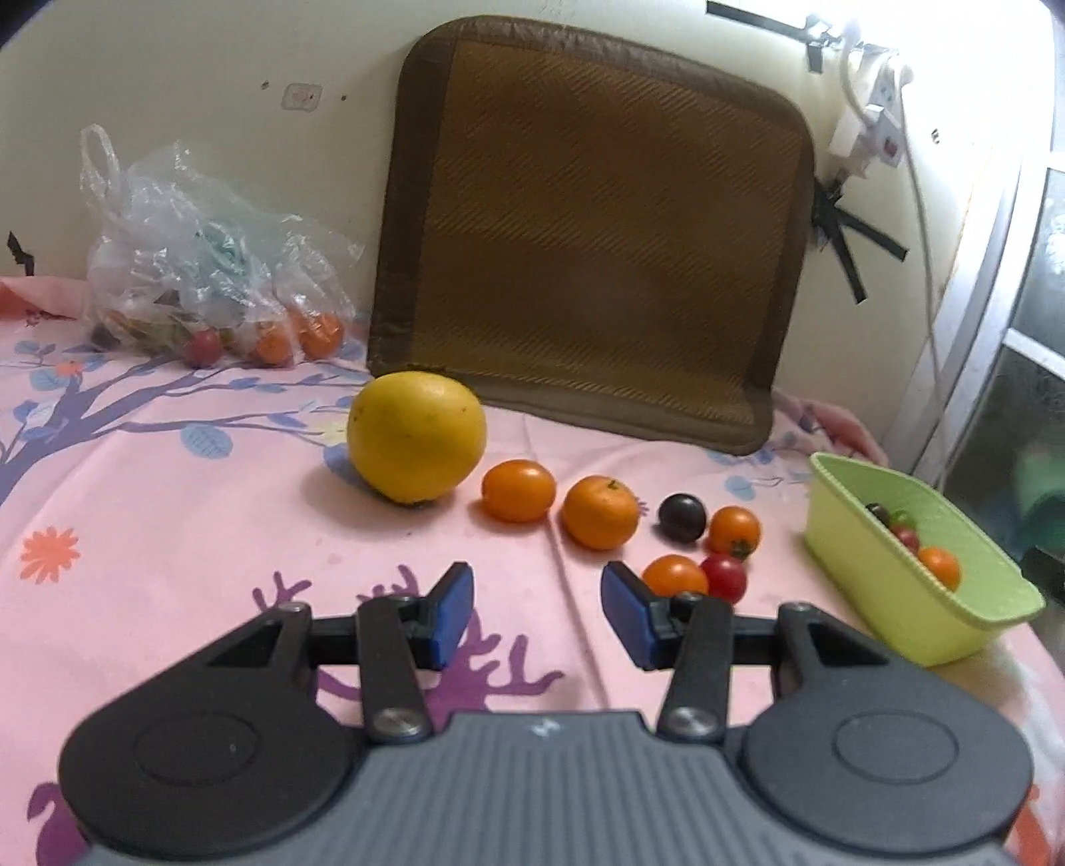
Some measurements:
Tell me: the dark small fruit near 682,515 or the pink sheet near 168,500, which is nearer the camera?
the pink sheet
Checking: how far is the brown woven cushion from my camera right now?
0.38 m
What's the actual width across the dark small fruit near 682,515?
0.03 m
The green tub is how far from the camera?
0.19 m
